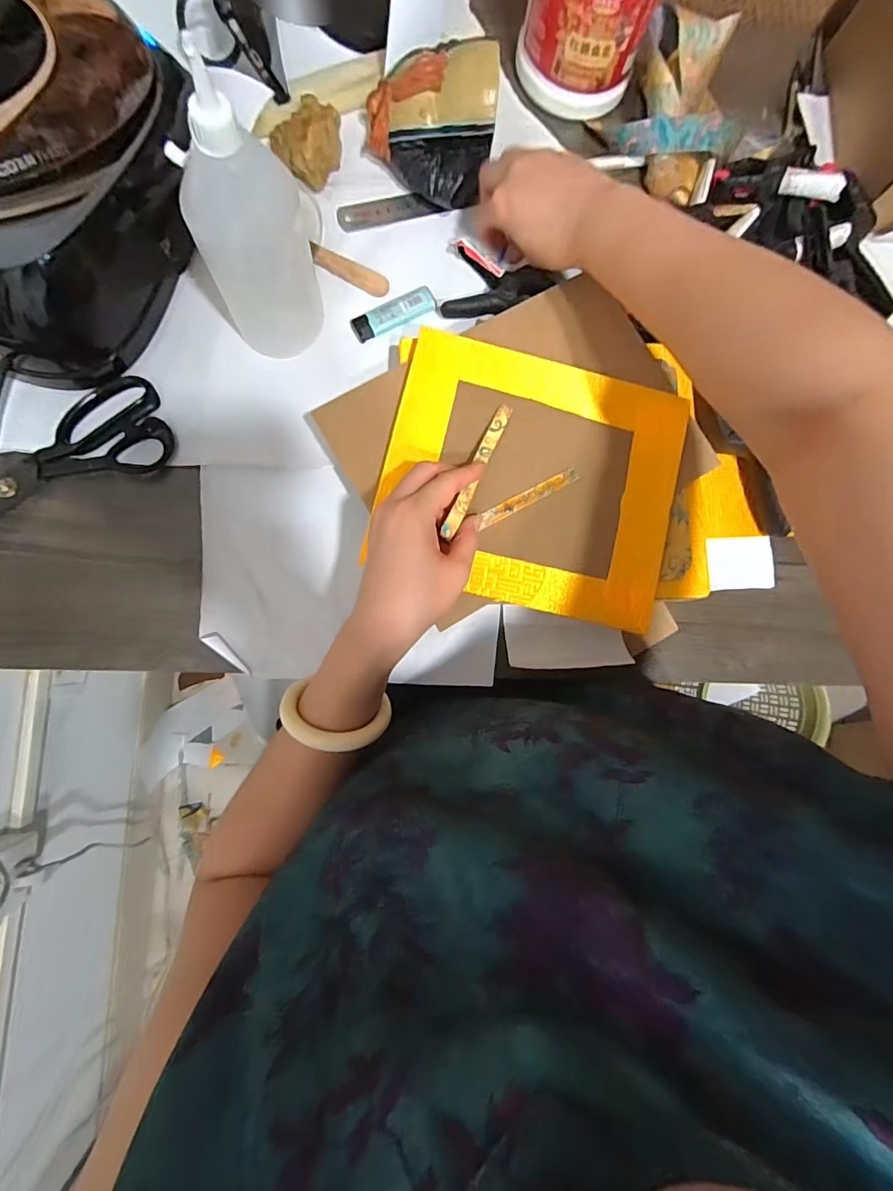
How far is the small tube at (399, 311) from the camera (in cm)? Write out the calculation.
Endpoints: (353, 332), (434, 297)
Physical size ≈ 8.0 cm
Apparent size = √((434 - 353)² + (332 - 297)²) = 88 px
Focal length ≈ 470 px
Distance = focal length · physical size / apparent size = 470 · 8.0 / 88 = 42.7 cm
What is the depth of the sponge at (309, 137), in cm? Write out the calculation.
Endpoints: (282, 120), (337, 171)
Physical size ≈ 6.7 cm
Apparent size = √((337 - 282)² + (171 - 120)²) = 75 px
Distance = focal length · physical size / apparent size = 470 · 6.7 / 75 = 42.0 cm
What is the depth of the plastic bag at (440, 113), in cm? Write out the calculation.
Endpoints: (443, 42), (443, 211)
Physical size ≈ 14.6 cm
Apparent size = 211 - 42 = 169 px
Distance = focal length · physical size / apparent size = 470 · 14.6 / 169 = 40.6 cm
